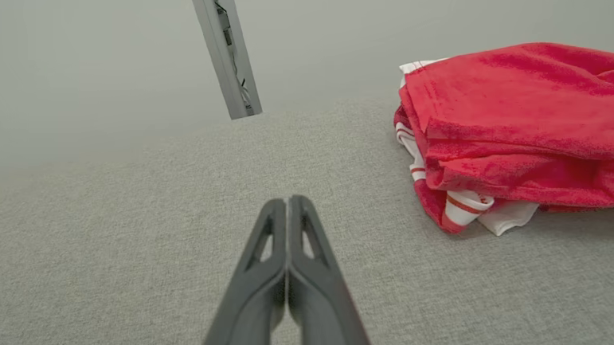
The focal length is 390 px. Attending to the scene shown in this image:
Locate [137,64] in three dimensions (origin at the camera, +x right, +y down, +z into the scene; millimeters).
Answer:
(-308, -194, 680)

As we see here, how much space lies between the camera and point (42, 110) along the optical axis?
709 mm

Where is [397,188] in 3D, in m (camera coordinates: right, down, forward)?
(0.066, 0.011, 0.294)

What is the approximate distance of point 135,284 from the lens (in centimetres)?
25.9

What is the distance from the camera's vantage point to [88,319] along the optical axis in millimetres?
242

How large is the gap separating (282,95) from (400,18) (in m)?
0.259

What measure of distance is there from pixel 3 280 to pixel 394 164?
31.4cm

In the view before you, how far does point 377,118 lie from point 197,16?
0.425 metres

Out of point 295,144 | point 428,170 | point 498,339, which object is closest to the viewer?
point 498,339

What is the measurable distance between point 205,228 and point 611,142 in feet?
0.846

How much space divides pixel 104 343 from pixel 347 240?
157mm

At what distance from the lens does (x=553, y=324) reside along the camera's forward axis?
7.83 inches

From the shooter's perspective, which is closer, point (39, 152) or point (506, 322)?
point (506, 322)

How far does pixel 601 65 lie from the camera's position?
0.282 meters

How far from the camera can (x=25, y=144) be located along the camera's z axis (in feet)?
2.451

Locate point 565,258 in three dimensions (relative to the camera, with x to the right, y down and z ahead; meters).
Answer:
(0.142, 0.047, 0.229)

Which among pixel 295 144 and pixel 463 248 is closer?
pixel 463 248

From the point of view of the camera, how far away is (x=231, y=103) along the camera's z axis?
2.490 feet

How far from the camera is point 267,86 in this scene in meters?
0.752

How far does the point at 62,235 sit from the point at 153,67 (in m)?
0.447

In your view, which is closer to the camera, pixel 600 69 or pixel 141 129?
pixel 600 69

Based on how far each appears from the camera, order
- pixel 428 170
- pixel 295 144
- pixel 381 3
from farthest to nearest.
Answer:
1. pixel 381 3
2. pixel 295 144
3. pixel 428 170

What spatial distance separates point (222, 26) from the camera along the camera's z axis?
2.232 ft
